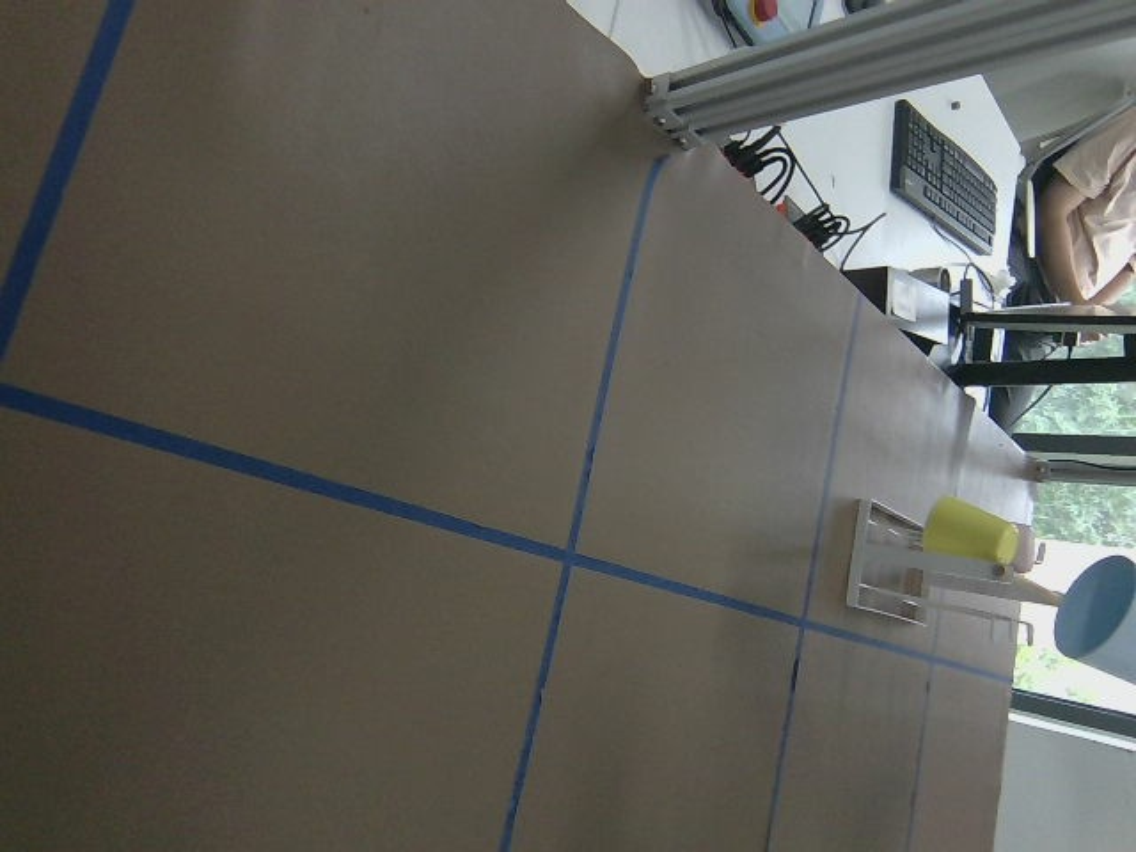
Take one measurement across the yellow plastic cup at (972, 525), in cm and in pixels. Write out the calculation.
Physical size ≈ 5.7 cm
Endpoints: (967, 556), (976, 509)
Size in the image = √((976 − 967)² + (556 − 509)²) = 48 px
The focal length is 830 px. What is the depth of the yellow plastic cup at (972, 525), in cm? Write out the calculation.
Depth = focal length × physical size ÷ size in the image = 830 × 5.7 ÷ 48 = 98.6 cm
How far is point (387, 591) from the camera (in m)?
0.53
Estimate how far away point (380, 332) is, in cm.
52.0
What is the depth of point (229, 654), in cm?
45.7
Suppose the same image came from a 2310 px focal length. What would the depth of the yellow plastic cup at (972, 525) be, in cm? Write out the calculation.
Depth = focal length × physical size ÷ size in the image = 2310 × 5.7 ÷ 48 = 274.3 cm
